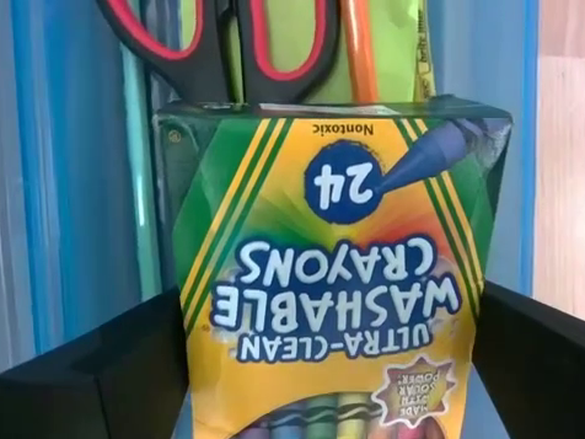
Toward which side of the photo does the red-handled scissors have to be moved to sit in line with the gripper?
Right.
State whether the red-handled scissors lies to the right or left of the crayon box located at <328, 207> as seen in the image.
Left.
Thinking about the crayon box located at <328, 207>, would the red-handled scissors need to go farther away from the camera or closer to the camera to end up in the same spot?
Closer.
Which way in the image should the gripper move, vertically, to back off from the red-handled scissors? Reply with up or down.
Down.
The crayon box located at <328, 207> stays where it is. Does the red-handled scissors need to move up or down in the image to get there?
Down.
